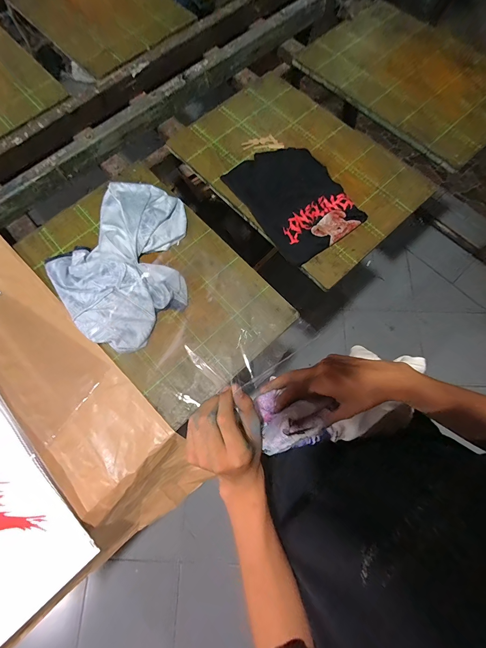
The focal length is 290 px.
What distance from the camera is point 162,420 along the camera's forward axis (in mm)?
559

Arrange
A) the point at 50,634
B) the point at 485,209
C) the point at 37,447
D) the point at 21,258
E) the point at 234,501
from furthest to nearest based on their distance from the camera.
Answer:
the point at 485,209, the point at 50,634, the point at 21,258, the point at 37,447, the point at 234,501

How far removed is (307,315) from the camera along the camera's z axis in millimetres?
1627

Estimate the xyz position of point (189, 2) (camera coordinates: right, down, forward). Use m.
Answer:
(-0.182, -1.097, 0.977)

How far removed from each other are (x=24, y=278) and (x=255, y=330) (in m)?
0.54

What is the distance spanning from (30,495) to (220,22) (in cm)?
138.9

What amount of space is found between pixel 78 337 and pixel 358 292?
143.3cm

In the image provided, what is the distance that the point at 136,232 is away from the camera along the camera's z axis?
646 mm

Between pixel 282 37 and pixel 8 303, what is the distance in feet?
3.63

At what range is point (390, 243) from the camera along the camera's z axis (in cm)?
166.9

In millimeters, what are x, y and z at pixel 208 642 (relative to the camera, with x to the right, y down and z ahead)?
(-139, 1279, 1149)

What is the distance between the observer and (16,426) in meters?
0.55

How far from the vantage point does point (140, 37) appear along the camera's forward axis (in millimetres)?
992

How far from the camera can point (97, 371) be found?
59.1cm

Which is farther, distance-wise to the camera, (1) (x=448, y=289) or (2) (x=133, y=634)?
(1) (x=448, y=289)

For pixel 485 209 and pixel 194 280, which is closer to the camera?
pixel 194 280

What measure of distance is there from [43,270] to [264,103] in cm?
74.6

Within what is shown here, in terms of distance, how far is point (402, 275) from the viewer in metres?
1.60

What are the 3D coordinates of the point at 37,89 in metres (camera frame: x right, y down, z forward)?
(-0.592, -0.676, 0.825)

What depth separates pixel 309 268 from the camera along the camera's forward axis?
2.158 ft

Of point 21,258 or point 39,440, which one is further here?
point 21,258

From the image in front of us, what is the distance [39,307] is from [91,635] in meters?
1.41

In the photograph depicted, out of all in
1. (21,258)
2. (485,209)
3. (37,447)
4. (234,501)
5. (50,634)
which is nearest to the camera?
(234,501)
